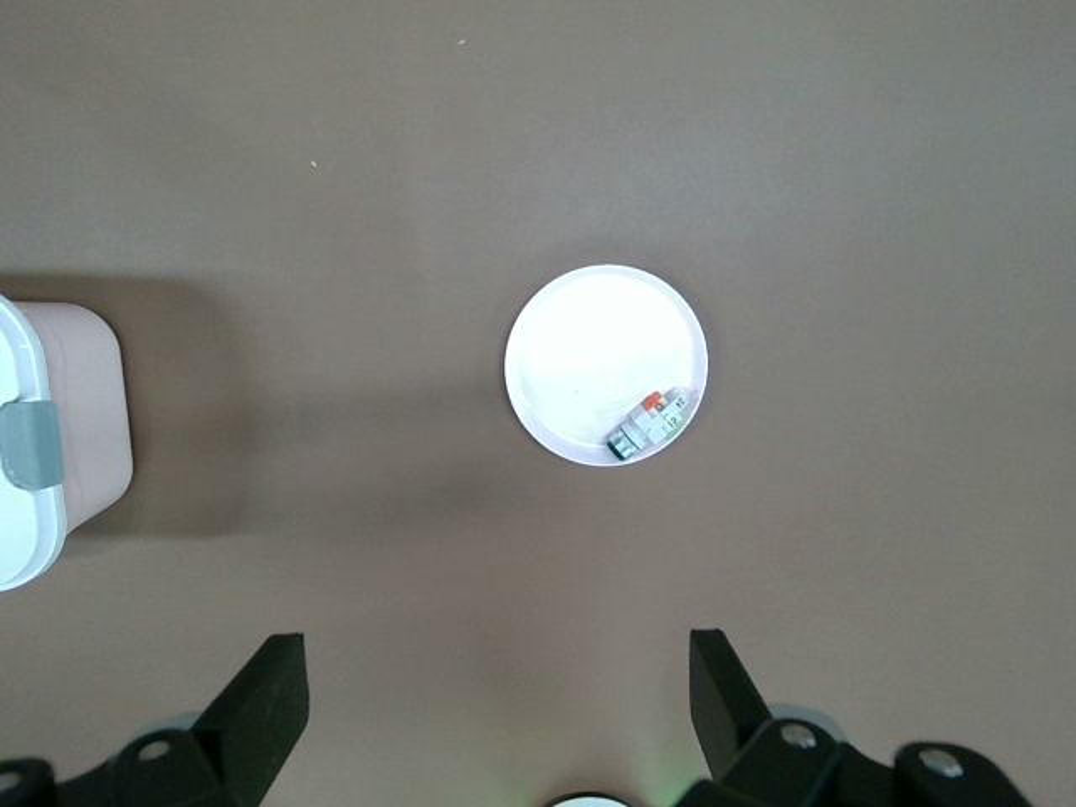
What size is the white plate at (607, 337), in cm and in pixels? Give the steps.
Physical size ≈ 18.5 cm
Edges: (505, 365), (706, 365)
Size in the image = 706 - 505 = 201 px
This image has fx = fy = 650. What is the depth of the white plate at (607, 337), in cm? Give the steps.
Depth = focal length · physical size / size in the image = 650 · 18.5 / 201 = 59.8 cm
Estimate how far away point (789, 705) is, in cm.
67.6
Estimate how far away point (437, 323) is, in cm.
60.4
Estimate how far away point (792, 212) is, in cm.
58.2
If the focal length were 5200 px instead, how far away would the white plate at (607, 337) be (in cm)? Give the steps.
Depth = focal length · physical size / size in the image = 5200 · 18.5 / 201 = 478.6 cm
